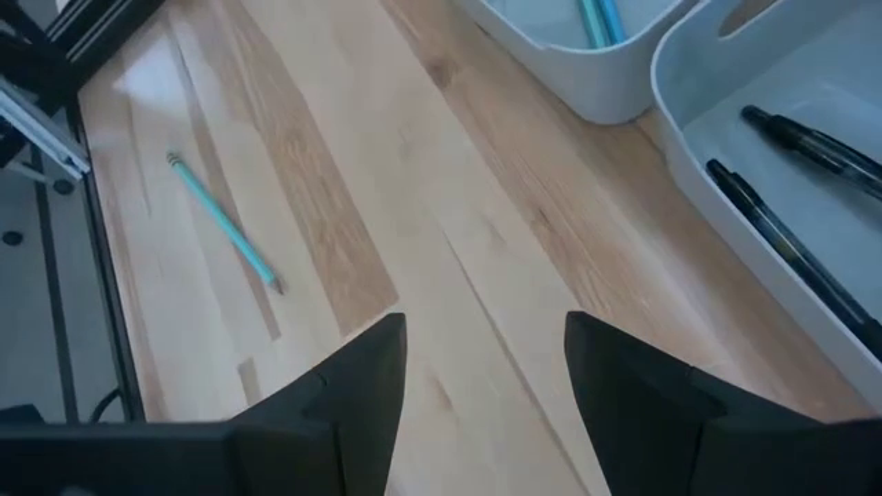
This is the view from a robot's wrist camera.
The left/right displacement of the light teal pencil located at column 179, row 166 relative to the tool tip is 23.2 cm to the left.
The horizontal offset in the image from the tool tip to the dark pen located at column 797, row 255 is 14.1 cm to the right.
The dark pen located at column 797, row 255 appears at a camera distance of 18.9 cm.
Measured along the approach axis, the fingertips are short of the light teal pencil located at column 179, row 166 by 27.9 cm.
